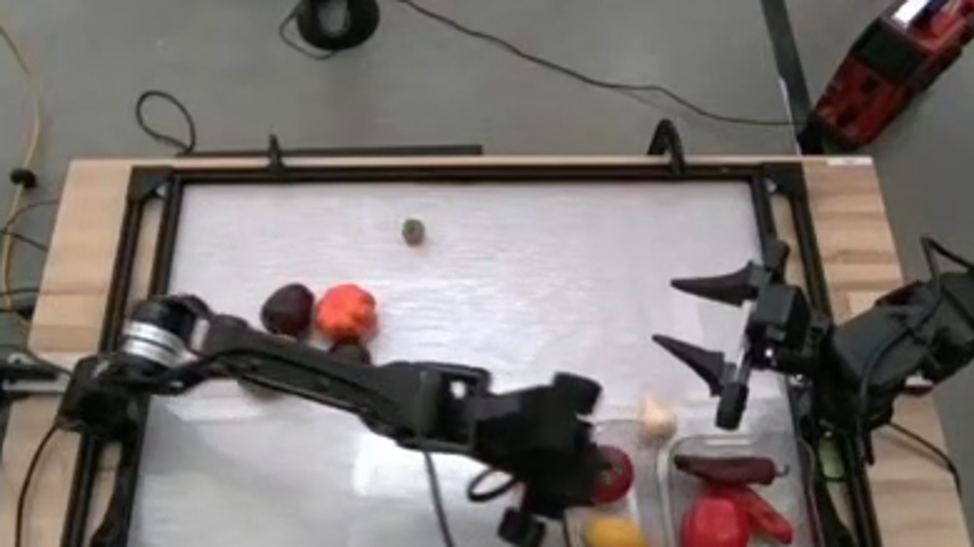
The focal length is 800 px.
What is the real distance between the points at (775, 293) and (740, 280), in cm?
6.9
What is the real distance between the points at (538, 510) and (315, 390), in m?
0.269
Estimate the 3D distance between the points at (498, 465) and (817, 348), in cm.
31.3
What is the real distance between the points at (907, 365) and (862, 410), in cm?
31.0
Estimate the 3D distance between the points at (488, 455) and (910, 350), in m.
0.372
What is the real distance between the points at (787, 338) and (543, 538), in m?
0.310
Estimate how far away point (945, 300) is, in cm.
68.0
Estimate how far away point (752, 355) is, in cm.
72.6
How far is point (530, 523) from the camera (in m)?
0.791
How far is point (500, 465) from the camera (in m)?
0.778
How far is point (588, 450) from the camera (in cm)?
75.1
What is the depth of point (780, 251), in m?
0.741
